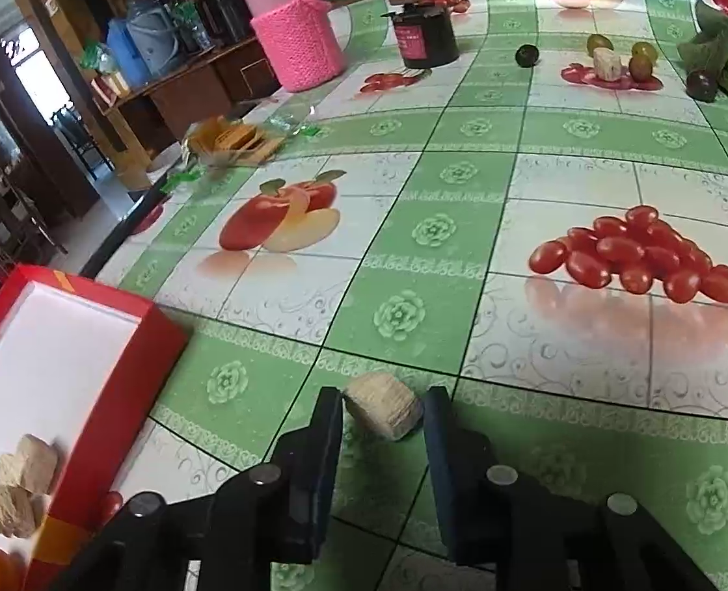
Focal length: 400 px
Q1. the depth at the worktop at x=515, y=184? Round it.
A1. 7 in

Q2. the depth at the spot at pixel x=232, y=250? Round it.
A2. 9 in

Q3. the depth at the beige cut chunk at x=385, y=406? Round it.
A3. 5 in

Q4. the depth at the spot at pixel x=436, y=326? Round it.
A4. 6 in

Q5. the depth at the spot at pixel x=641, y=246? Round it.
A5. 5 in

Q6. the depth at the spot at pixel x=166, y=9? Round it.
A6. 42 in

